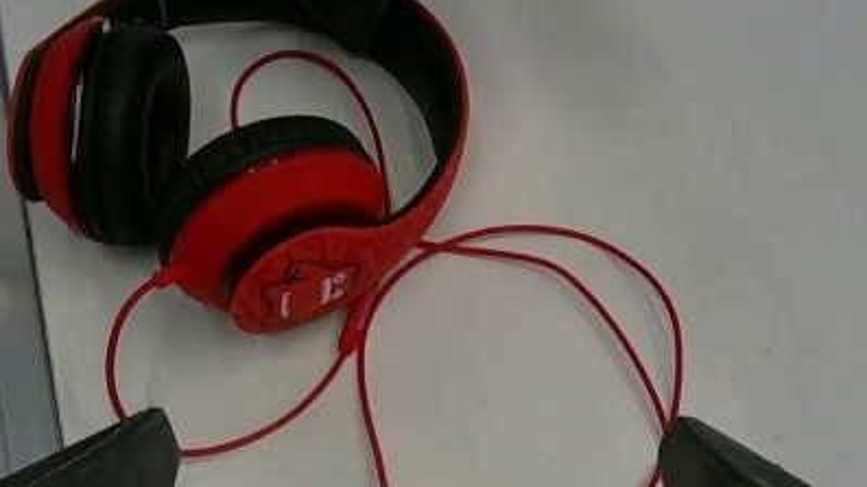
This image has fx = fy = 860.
**Question:** If the headphones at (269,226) stays put, which way does the ear cup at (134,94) go to reach it, right or left?
A) right
B) left
**Answer:** A

**Question:** The ear cup remains still. In the picture, must the headphones travel down or up to get to it?
A) down
B) up
**Answer:** B

